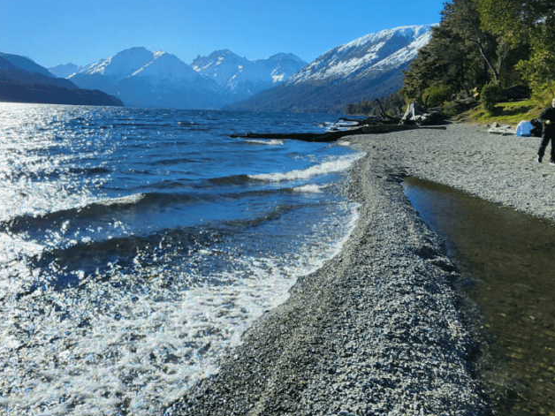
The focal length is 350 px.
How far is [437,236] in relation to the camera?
910cm

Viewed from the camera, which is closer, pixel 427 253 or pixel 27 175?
pixel 427 253

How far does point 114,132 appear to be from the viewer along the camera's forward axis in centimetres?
4357

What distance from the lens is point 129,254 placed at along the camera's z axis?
8052 mm

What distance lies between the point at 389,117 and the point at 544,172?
6060 cm

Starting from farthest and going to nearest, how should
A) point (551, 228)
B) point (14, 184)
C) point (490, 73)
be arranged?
1. point (490, 73)
2. point (14, 184)
3. point (551, 228)

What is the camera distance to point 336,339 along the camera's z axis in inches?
192

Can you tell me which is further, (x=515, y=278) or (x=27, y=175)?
(x=27, y=175)

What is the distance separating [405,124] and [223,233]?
175 ft

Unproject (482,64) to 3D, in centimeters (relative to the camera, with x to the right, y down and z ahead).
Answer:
(3780, -2744, 7093)

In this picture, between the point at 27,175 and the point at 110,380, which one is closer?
the point at 110,380

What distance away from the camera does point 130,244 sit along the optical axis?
8.68 metres

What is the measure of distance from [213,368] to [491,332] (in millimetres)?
3703

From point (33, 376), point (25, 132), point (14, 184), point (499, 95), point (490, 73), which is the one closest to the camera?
point (33, 376)

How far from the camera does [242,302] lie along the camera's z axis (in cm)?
621

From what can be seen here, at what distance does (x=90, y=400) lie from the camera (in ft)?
12.3

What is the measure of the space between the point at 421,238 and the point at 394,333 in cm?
430

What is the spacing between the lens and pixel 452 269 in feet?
23.8

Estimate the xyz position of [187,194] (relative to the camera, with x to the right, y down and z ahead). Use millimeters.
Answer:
(-3733, -562, 13901)

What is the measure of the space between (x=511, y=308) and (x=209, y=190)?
37.9 ft

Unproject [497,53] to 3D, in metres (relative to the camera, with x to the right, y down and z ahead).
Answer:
(36.87, -26.72, 64.63)

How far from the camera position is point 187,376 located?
423cm

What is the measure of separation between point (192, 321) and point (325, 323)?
6.67ft
